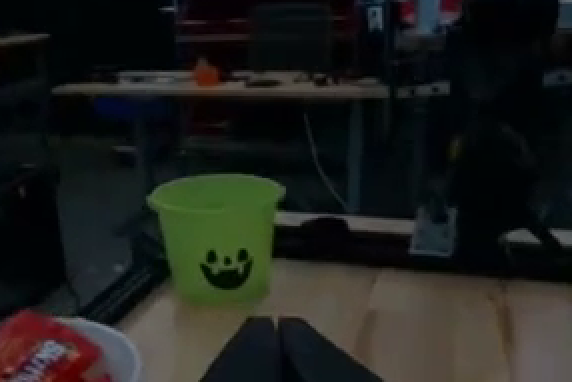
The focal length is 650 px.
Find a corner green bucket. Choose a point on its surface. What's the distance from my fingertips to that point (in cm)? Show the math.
Where the fingertips would meet: pixel (287, 353), depth: about 11.0 cm
Corner green bucket: pixel (229, 277), depth: about 70.5 cm
Ahead = object depth - fingertip depth = 70.5 - 11.0 = 59.5 cm
Right of the fingertips: about -0.8 cm
Down from the fingertips: about 2.0 cm
Total distance = sqrt(ahead^2 + right^2 + down^2) = sqrt(59.5^2 + (-0.8)^2 + 2.0^2) = 59.5 cm
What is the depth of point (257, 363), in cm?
8.6
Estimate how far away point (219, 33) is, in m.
3.621
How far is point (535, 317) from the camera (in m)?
0.659
